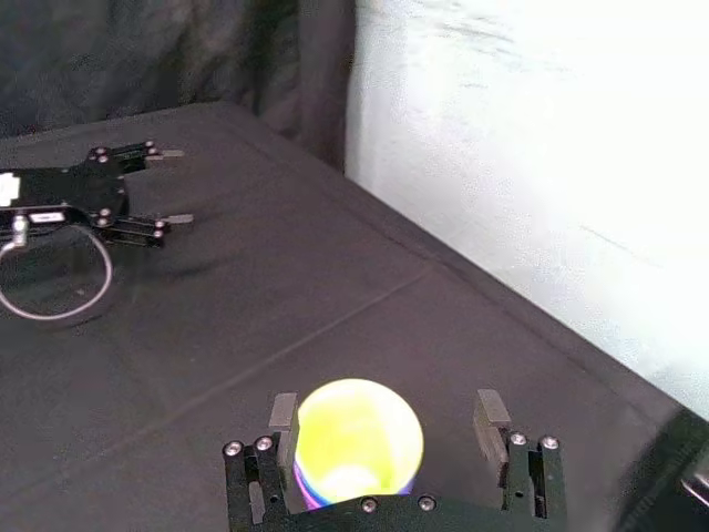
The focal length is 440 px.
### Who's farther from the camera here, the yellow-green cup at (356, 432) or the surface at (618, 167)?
The more distant is the surface at (618, 167).

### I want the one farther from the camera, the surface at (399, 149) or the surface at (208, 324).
The surface at (399, 149), by depth.

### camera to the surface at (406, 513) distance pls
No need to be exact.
Looks like 0.12 m.

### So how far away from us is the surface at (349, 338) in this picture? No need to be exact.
0.40 m, roughly.

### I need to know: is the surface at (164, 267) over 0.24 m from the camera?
Yes

